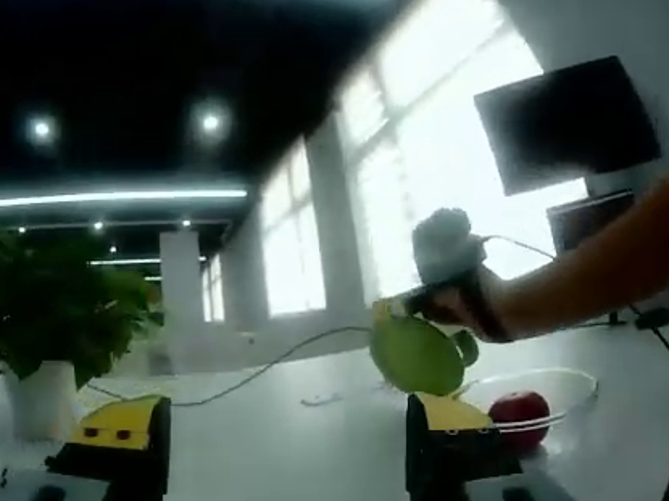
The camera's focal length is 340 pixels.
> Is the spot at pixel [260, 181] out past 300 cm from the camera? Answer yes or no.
yes
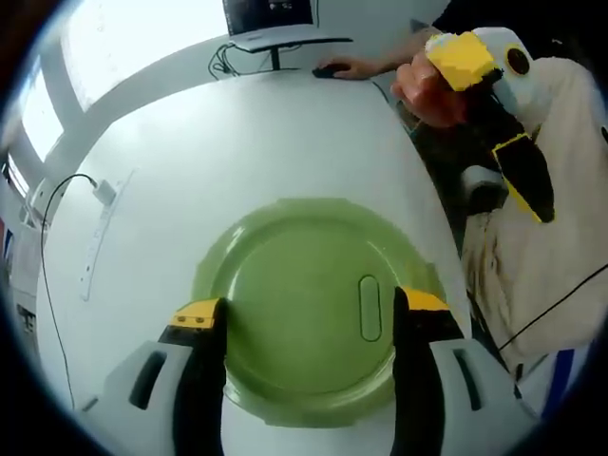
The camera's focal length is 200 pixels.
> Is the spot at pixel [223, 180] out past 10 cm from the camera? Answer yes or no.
yes
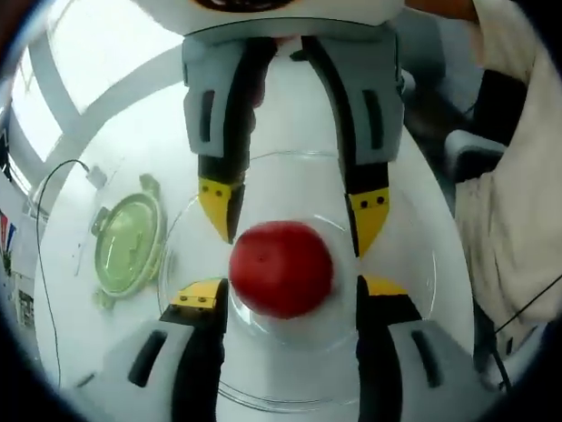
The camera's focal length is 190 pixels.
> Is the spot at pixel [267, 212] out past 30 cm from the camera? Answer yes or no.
no
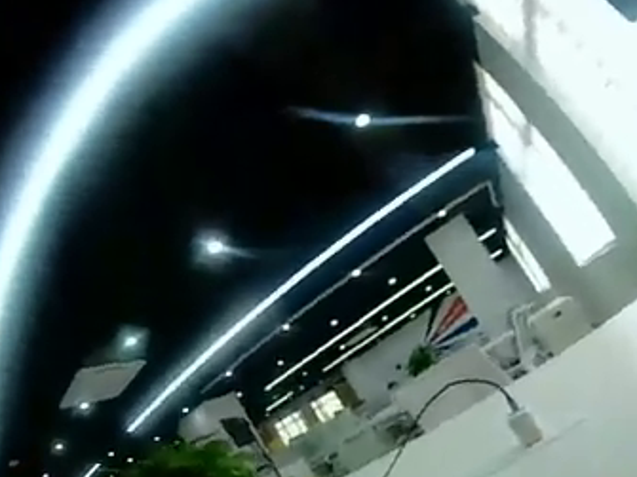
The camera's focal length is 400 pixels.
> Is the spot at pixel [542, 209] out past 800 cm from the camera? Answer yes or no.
no
